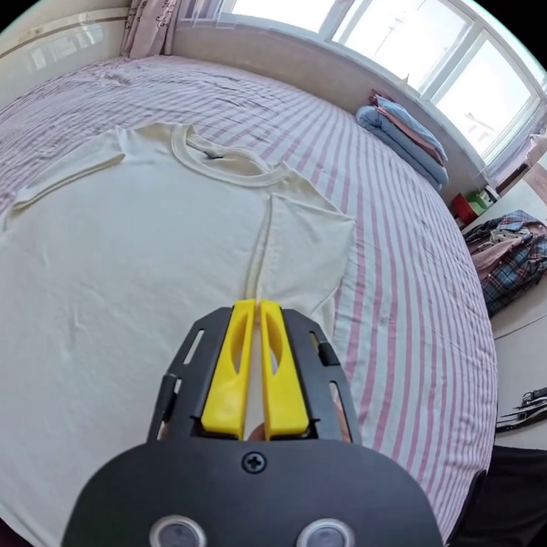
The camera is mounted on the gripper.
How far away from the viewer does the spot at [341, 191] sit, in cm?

48.0

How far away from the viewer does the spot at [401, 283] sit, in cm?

38.0

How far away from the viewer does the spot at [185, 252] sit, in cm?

23.9

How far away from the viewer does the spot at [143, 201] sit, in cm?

25.6

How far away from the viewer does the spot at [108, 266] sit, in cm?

19.3

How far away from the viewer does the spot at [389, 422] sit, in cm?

22.1

